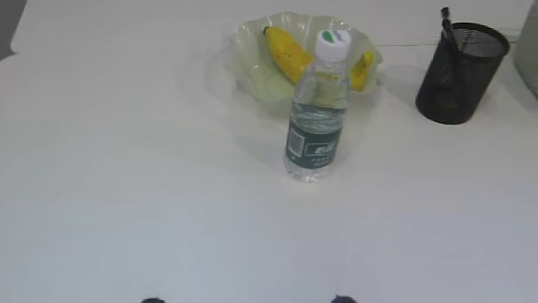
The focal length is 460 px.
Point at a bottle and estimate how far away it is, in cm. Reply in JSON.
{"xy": [320, 102], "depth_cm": 47.1}
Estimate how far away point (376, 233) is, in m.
0.51
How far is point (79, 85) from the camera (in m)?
0.66
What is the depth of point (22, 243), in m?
0.49
